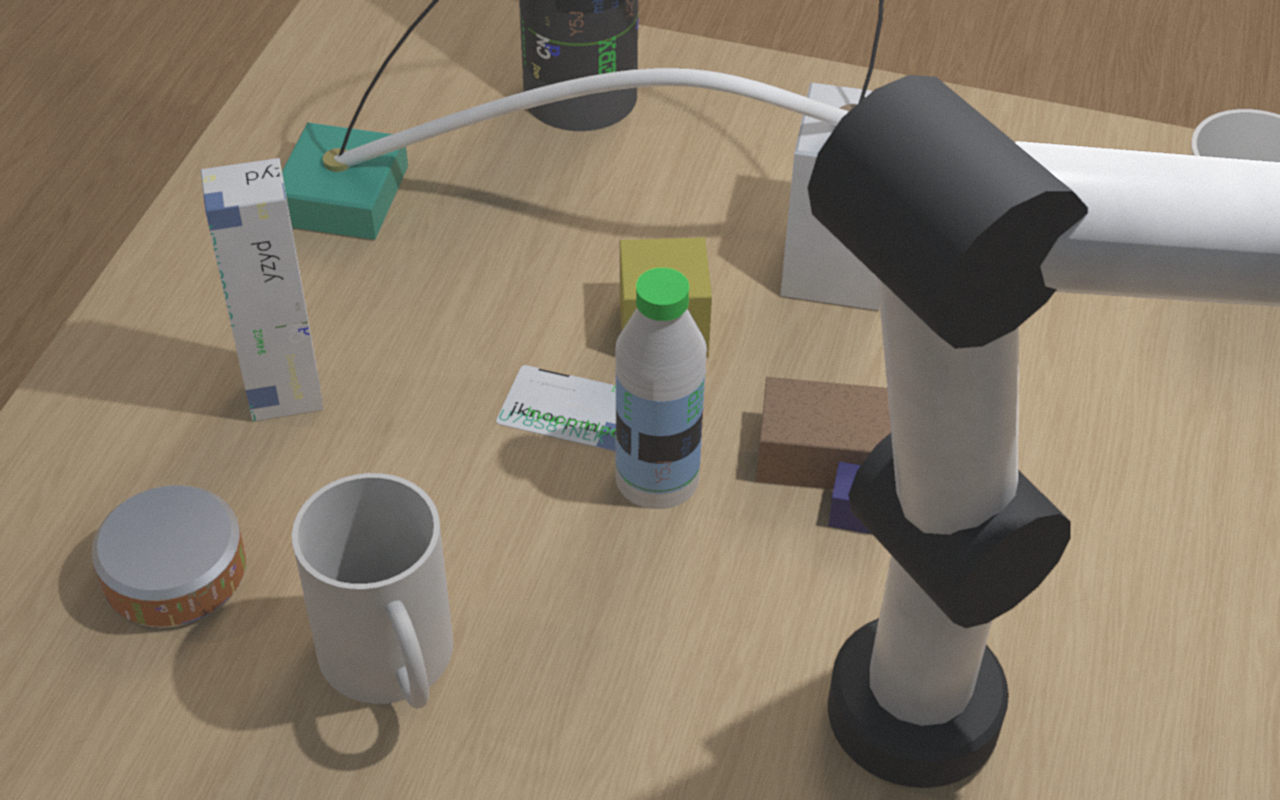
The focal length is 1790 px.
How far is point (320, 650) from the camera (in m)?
0.998
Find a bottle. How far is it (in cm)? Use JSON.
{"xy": [659, 394], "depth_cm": 102.9}
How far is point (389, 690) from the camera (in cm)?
100.1
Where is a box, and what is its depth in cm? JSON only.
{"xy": [262, 287], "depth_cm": 107.0}
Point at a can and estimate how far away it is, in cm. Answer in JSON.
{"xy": [169, 555], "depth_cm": 103.5}
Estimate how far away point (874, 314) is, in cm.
122.3
